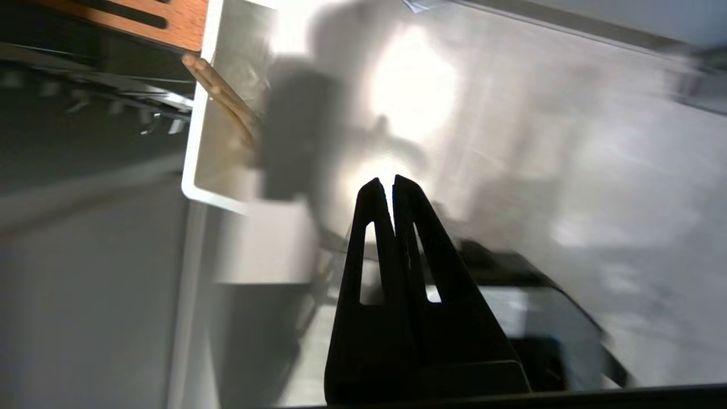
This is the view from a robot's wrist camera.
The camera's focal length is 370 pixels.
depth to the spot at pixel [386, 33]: 0.77 m.
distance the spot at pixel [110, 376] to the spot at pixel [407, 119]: 0.67 m.
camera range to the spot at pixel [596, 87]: 0.76 m.
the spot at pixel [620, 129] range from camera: 0.78 m.
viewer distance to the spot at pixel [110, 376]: 0.36 m.
